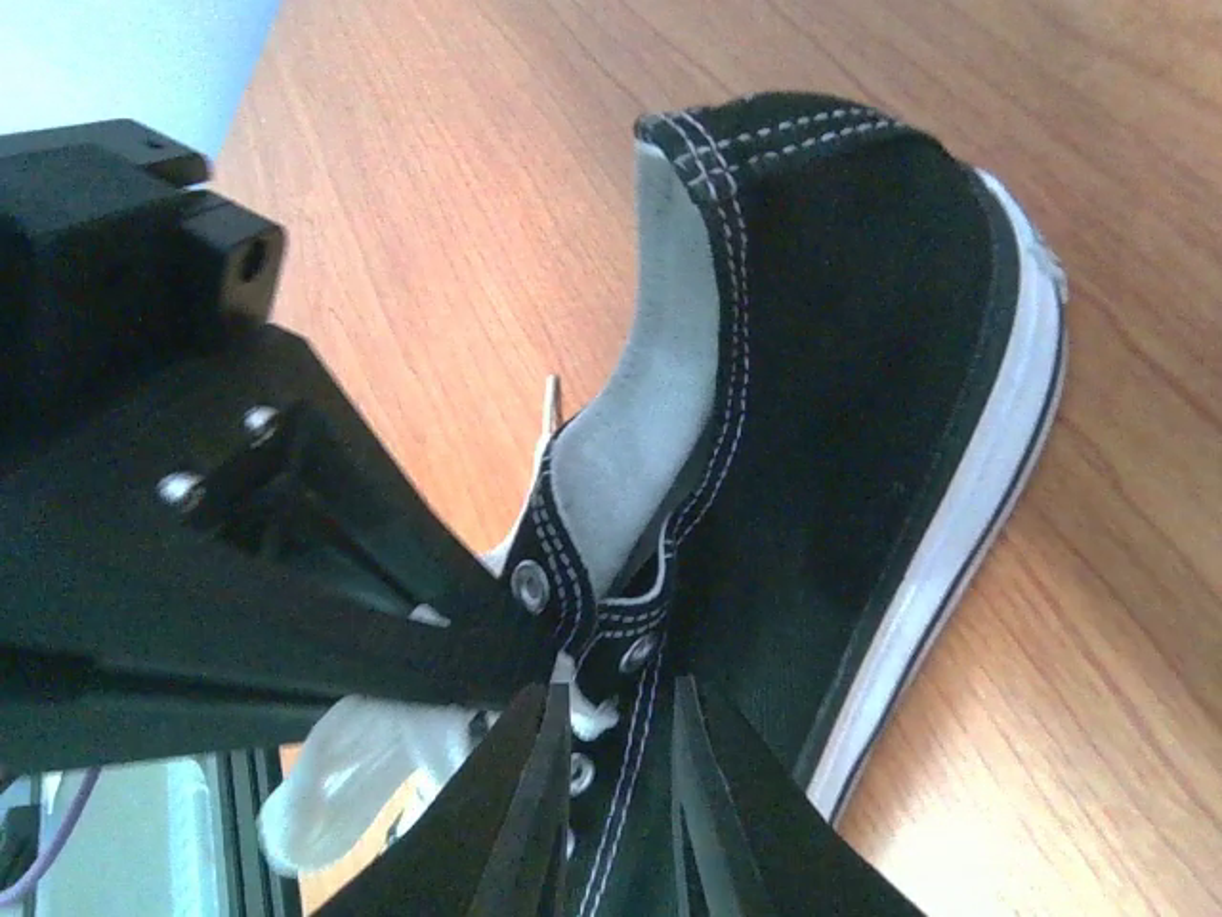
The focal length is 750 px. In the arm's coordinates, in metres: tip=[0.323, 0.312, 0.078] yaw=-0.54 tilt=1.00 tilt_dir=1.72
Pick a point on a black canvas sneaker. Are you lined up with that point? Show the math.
Black canvas sneaker: at (774, 505)
Where the gripper would land if it went straight down: (799, 708)
Gap right in the picture ≈ 0.000 m
Gap up in the picture ≈ 0.034 m
Picture right, in the arm's axes = (cos(yaw), sin(yaw)) = (cos(-0.54), sin(-0.54)) = (0.858, -0.514)
Picture up, in the arm's axes = (-sin(yaw), cos(yaw)) = (0.514, 0.858)
Move = gap right · picture right + gap up · picture up = 0.000 · (0.858, -0.514) + 0.034 · (0.514, 0.858) = (0.017, 0.029) m
Goal = tip + move = (0.323, 0.312) + (0.017, 0.029) = (0.340, 0.341) m
Length of the move = √(0.017² + 0.029²) = 0.034 m
Lined up (within 0.02 m)? 0.034 ≥ 0.02, so no
